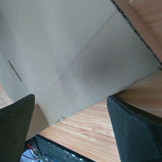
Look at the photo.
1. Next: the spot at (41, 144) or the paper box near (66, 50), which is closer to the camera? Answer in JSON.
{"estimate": "paper box near (66, 50)"}
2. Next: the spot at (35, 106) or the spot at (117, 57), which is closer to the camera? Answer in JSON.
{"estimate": "spot at (117, 57)"}
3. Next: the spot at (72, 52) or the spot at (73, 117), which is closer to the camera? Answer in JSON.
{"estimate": "spot at (72, 52)"}
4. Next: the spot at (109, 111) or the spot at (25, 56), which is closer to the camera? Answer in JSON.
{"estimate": "spot at (109, 111)"}
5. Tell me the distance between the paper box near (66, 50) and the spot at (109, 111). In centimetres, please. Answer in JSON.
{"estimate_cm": 9.0}
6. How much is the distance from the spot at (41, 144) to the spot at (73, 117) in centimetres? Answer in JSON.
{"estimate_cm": 25.7}
